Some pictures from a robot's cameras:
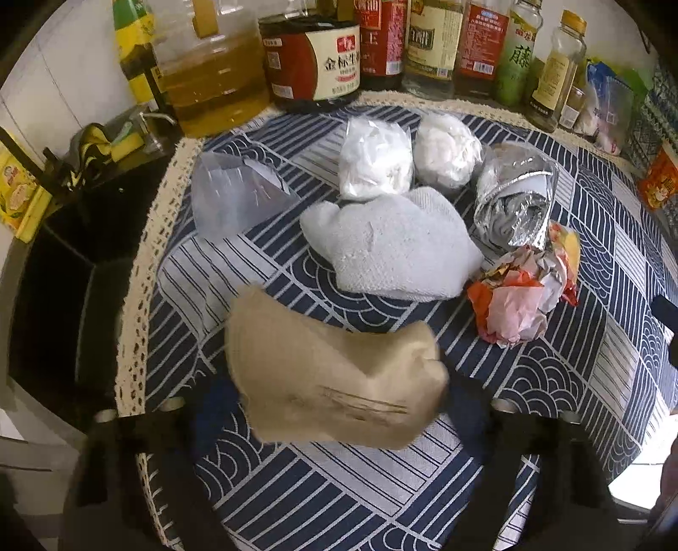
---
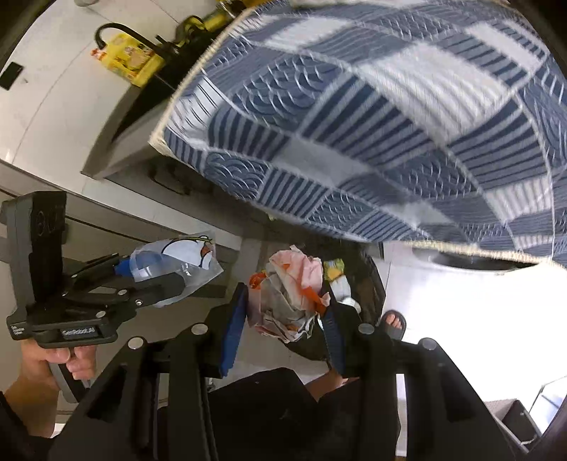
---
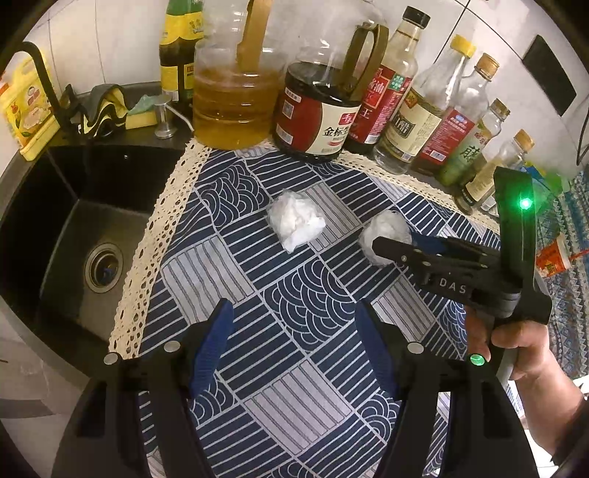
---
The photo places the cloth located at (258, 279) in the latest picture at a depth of 21 cm.
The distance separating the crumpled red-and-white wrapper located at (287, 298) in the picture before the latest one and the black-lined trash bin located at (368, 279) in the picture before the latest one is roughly 36 cm.
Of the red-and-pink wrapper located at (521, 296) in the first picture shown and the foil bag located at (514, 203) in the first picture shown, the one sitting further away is the foil bag.
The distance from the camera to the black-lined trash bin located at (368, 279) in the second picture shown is 41 cm.
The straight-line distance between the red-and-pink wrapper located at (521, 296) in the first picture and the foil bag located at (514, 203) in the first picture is 6 cm.
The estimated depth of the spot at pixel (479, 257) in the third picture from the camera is 17 cm.
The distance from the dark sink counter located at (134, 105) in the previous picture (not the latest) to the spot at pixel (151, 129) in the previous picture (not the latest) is 43 cm.
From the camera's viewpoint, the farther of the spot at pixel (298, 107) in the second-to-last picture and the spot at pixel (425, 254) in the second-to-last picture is the spot at pixel (425, 254) in the second-to-last picture.
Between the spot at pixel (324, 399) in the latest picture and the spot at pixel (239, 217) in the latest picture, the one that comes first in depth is the spot at pixel (324, 399) in the latest picture.
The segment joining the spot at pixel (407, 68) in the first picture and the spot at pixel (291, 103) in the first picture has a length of 14 cm.
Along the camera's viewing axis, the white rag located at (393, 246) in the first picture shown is 12 cm out.
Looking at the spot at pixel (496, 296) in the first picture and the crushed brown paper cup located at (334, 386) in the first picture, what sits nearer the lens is the crushed brown paper cup located at (334, 386) in the first picture.
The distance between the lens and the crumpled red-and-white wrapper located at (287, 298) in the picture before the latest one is 10 cm.
